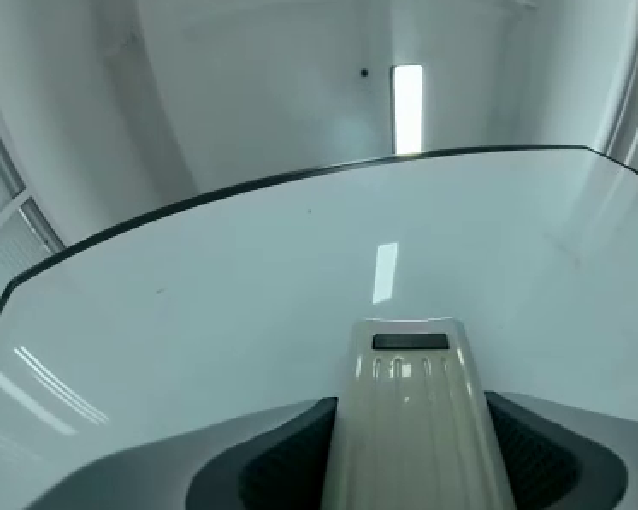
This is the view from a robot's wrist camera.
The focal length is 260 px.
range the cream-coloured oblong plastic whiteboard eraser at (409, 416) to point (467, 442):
0.9 inches.
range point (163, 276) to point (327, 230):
5.4 inches.
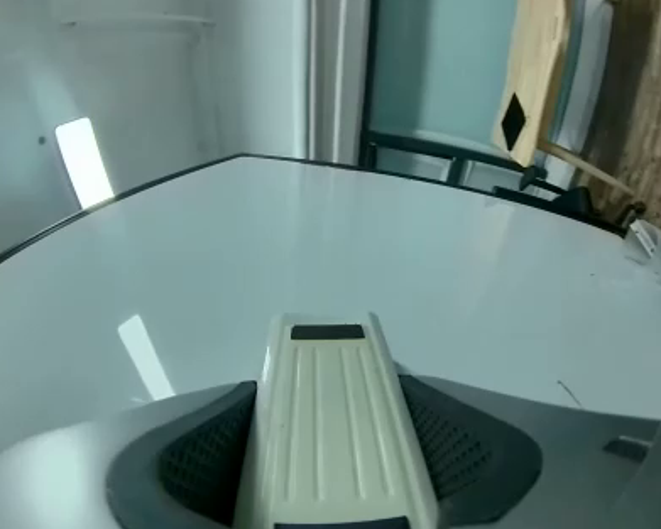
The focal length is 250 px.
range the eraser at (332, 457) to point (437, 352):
3.7 inches.
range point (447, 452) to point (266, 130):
73.3 inches.
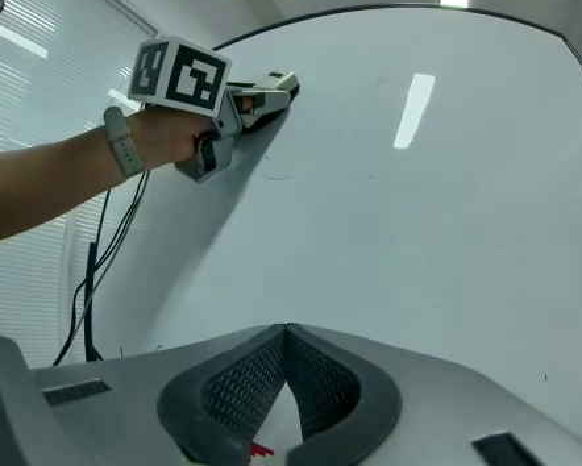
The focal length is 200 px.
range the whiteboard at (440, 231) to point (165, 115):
12.1 inches.
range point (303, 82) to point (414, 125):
7.3 inches.
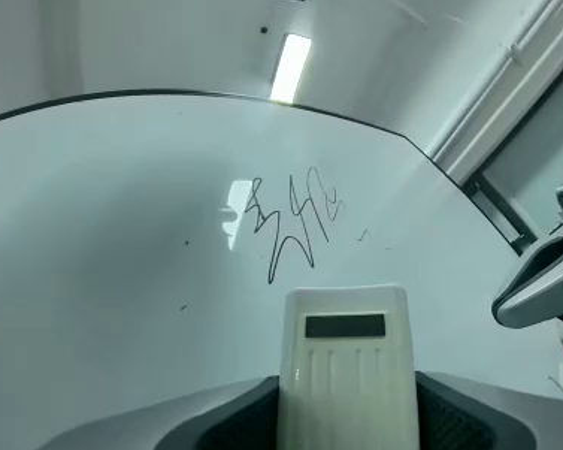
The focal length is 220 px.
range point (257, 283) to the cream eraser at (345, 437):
5.3 inches.
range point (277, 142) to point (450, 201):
18.4 inches.
